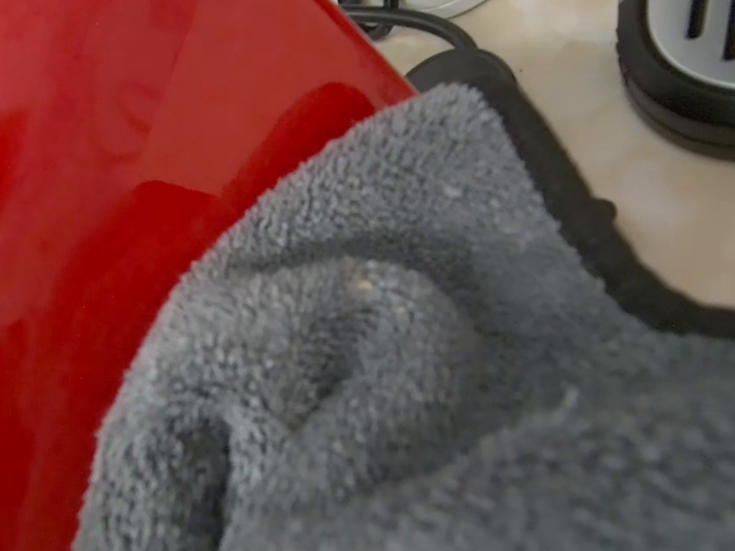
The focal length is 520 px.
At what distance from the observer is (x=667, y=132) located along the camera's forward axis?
0.612 feet

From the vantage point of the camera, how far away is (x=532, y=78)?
21.8 centimetres

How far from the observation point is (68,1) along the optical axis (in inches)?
3.09

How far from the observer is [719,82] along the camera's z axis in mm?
161

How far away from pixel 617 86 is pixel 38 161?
0.625ft

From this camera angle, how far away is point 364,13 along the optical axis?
240mm

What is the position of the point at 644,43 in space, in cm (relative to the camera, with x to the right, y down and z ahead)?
(8.1, -6.5, 17.4)

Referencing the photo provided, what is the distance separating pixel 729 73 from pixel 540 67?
6.9 centimetres

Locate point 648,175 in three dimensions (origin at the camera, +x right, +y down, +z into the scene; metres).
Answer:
(0.090, -0.030, 0.188)

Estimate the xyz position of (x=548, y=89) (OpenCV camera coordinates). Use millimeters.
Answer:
(66, -65, 213)

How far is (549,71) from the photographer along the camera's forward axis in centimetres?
21.5

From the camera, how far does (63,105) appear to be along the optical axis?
80mm

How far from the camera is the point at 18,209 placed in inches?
2.99

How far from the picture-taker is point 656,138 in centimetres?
19.0
